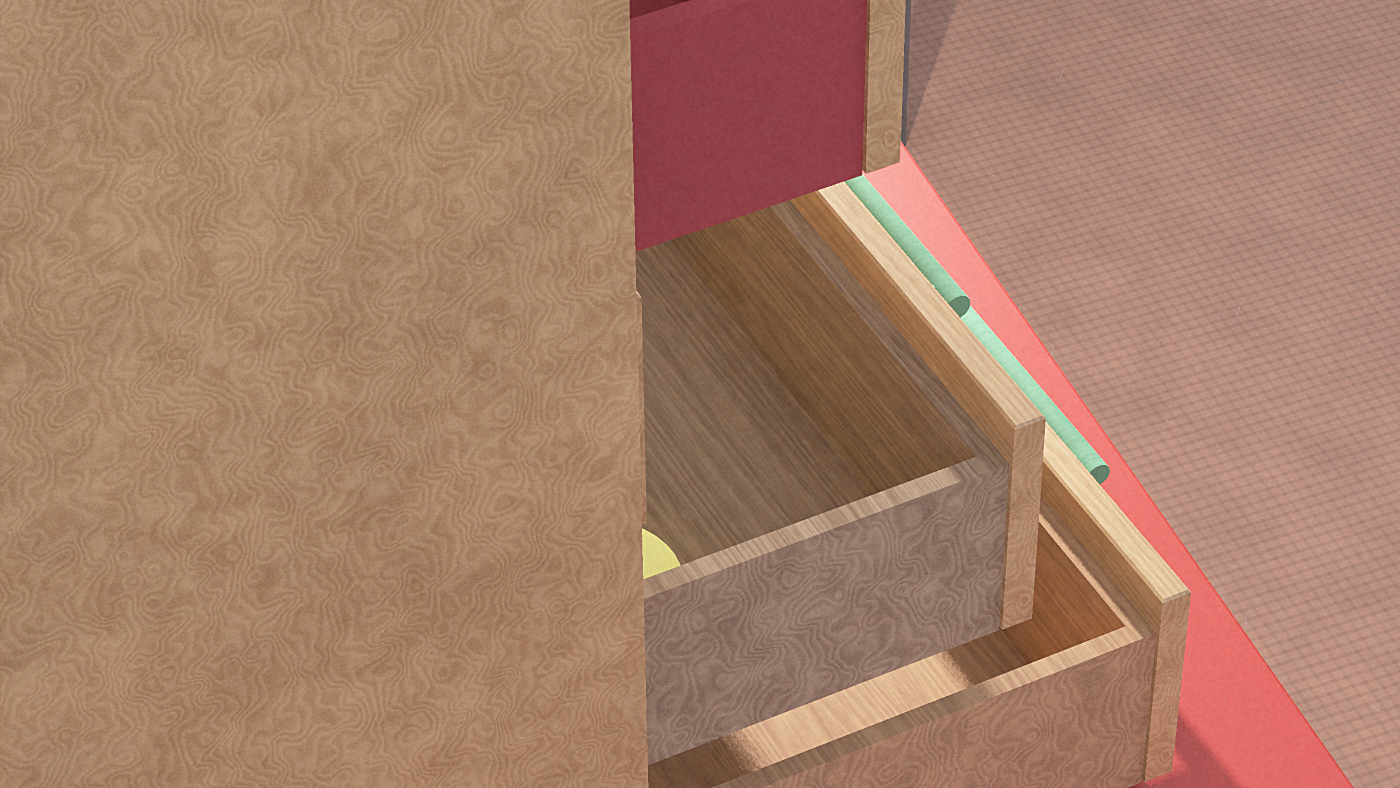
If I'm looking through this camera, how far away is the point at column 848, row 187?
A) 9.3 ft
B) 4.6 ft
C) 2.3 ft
B
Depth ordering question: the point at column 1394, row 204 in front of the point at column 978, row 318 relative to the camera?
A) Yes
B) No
B
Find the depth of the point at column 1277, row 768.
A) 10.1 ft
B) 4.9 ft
B
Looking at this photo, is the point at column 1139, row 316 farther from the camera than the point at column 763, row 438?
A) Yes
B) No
A
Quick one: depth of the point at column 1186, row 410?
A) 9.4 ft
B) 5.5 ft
A
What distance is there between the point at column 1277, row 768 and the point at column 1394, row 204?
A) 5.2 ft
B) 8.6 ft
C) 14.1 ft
A
